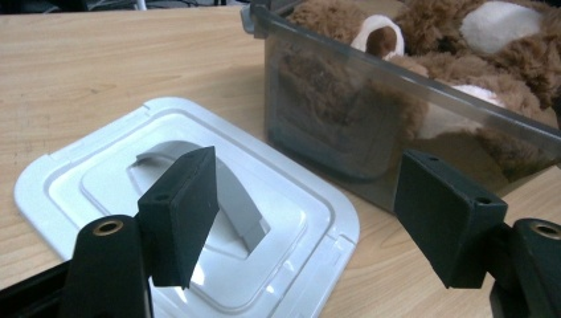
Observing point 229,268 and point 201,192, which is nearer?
point 201,192

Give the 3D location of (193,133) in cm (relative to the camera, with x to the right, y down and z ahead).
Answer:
(-8.6, -2.6, 28.6)

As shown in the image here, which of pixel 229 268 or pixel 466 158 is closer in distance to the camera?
pixel 466 158

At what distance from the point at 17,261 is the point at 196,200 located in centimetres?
19.0

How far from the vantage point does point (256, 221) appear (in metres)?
0.214

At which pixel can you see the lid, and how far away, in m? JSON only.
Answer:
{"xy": [99, 179], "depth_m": 0.235}

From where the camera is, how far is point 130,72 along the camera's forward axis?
13.50 inches

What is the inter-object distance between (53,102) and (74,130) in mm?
52

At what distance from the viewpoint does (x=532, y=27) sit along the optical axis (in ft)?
0.651

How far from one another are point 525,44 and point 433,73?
5.8cm

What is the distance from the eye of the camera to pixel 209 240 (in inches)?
8.40

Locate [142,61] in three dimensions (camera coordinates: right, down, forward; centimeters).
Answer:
(-17.5, -12.3, 36.0)

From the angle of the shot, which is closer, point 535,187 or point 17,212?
point 17,212

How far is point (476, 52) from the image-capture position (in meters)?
0.218

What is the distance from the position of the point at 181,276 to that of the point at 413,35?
25.6 centimetres

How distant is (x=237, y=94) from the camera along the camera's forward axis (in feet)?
1.125

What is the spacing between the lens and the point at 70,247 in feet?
0.640

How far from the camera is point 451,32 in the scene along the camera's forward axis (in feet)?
0.750
